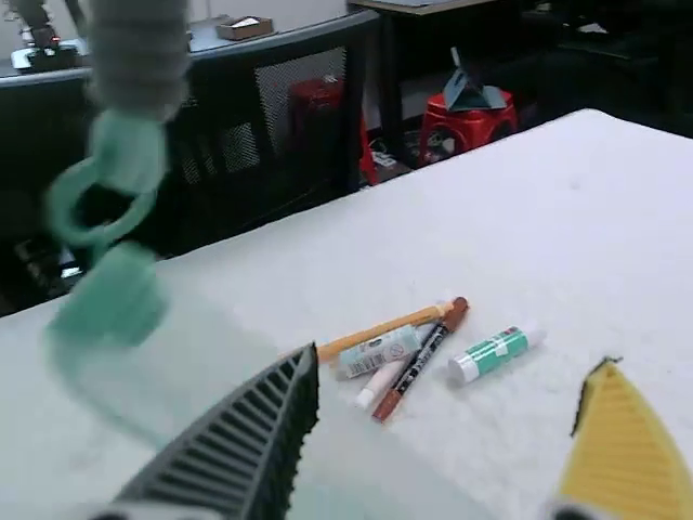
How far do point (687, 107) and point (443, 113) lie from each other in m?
0.741

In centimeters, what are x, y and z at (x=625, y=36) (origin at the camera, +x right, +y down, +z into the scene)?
(90.0, -71.8, 158.2)

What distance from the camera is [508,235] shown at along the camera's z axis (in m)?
0.496

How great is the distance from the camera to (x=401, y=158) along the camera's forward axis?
7.604ft

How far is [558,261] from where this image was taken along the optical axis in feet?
1.486

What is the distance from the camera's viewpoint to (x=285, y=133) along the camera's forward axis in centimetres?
65.3

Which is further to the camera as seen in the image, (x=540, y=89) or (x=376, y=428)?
(x=540, y=89)

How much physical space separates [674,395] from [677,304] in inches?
3.89

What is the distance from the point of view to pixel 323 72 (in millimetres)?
604

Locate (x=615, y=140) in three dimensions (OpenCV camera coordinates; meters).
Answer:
(0.356, -0.157, 0.652)

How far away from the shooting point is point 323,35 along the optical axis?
1.789 ft

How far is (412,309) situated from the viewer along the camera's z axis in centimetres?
42.1

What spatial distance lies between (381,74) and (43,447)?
2177 millimetres

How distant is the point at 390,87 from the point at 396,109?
4.05 inches

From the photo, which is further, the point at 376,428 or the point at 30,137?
the point at 30,137

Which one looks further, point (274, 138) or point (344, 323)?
point (274, 138)

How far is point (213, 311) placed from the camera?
44.8 cm
